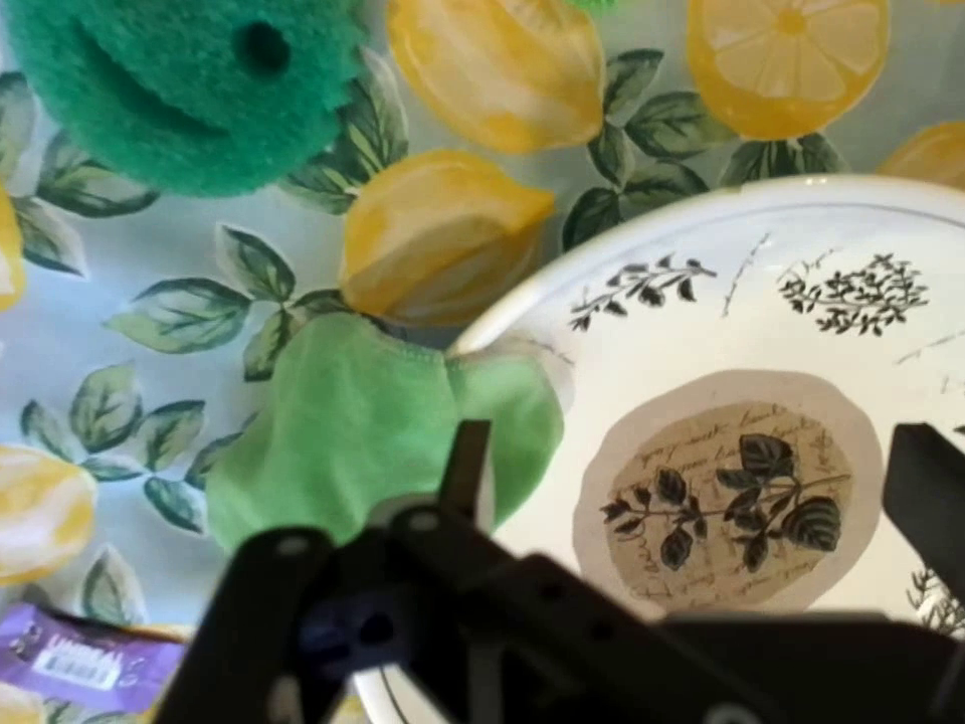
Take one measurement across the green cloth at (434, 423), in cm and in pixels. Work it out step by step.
Real size ≈ 12.1 cm
Opposite edges: (243, 434), (561, 416)
Apparent size = √((561 − 243)² + (434 − 416)²) = 319 px
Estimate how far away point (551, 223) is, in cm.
29.1
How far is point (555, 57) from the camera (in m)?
0.27
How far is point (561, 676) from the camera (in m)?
0.08
